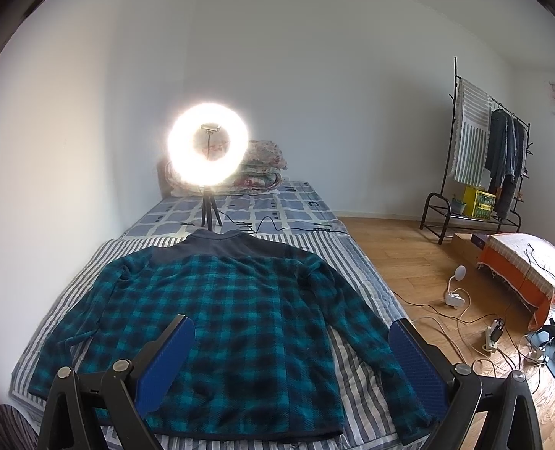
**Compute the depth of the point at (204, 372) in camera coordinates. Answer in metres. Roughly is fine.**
about 0.34 m

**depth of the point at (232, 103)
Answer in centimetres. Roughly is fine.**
about 166 cm

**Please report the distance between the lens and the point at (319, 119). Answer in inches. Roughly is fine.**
about 69 in

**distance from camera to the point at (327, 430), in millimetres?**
about 230 mm

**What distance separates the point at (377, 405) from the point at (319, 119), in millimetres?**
about 1892 mm

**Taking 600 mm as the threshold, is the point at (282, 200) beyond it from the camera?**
yes

